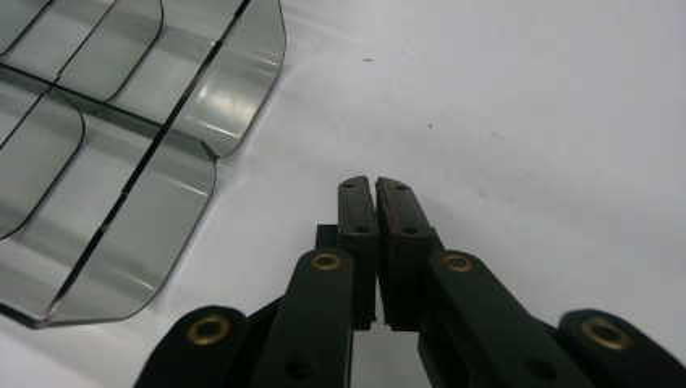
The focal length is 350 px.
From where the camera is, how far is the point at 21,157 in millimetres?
139

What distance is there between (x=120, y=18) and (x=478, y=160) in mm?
172

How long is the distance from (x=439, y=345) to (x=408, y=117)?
0.098m

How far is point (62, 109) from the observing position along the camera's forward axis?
0.146m

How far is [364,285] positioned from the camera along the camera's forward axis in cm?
7.7

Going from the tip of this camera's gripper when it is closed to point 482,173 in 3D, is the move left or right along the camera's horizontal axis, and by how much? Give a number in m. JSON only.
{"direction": "right", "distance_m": 0.046}

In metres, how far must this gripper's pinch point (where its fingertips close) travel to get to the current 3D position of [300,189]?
0.034

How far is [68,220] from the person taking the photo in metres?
0.131

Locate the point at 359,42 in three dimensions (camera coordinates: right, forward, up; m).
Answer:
(0.008, 0.156, 0.067)

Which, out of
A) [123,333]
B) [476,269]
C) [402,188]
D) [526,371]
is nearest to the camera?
[526,371]

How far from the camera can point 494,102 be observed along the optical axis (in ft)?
0.479

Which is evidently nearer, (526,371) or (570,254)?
(526,371)

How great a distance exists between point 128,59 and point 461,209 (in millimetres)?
155

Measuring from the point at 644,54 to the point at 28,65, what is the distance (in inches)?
10.63

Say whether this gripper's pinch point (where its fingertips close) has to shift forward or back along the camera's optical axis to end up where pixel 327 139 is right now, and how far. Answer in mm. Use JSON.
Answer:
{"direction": "forward", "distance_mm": 29}

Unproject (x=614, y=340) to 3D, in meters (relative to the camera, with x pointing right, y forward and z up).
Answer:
(0.042, 0.054, -0.023)

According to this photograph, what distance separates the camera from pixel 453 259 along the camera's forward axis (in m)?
0.072

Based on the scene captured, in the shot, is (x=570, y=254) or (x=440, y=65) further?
(x=440, y=65)

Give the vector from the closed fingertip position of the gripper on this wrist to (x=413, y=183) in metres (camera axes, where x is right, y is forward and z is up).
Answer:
(0.018, 0.023, 0.010)

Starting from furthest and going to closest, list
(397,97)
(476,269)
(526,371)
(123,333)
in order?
(397,97) → (123,333) → (476,269) → (526,371)

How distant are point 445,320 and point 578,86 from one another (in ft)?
0.449

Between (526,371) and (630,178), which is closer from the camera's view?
(526,371)

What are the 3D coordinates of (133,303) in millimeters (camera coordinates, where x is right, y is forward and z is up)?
(-73, 122, -38)

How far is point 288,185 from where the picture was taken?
135 millimetres

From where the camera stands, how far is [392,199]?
3.55 inches

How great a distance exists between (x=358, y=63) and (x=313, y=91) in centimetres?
2.4

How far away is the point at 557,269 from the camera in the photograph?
12.4cm
